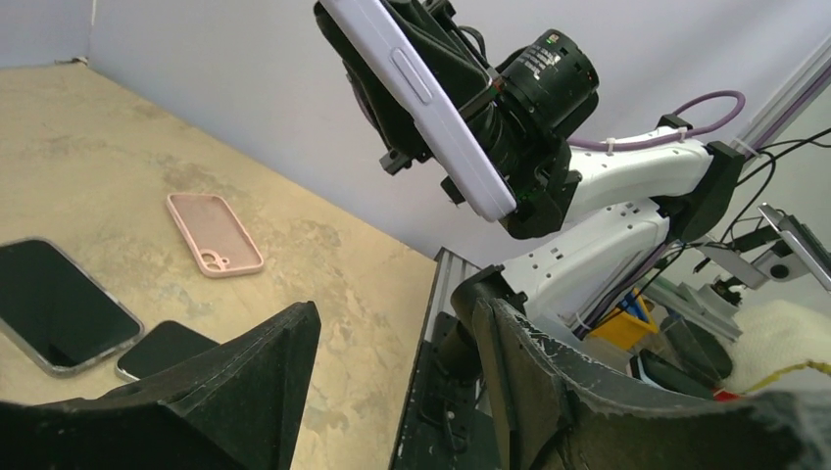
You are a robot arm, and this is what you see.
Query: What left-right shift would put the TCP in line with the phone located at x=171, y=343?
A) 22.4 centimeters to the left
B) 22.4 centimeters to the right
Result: A
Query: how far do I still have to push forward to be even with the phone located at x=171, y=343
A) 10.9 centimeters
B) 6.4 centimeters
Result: A
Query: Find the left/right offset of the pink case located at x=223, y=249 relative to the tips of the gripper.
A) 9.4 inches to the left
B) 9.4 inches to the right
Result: A
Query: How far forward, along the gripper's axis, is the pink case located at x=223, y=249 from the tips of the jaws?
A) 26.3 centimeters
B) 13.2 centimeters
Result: A
